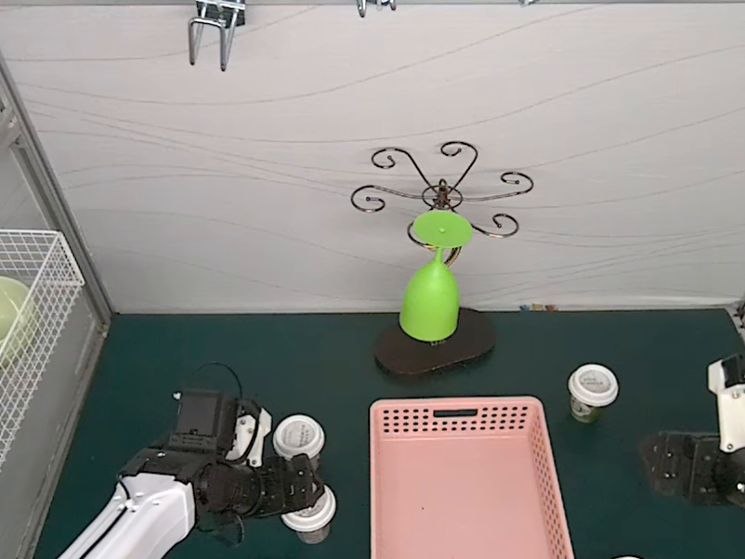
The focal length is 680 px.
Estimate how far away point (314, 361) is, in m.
1.17
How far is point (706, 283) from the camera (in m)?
1.24
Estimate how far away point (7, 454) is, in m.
0.67
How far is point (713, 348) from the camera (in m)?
1.21
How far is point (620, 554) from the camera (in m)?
0.85
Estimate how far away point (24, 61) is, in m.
0.92
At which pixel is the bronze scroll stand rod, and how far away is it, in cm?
(450, 201), 93.9 cm
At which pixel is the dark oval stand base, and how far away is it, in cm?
(398, 355), 117.0 cm
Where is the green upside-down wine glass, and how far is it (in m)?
(429, 298), 0.924 m
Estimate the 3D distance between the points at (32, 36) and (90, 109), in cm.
10.9
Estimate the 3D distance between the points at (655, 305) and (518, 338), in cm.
26.9
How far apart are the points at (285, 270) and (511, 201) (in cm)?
43.5
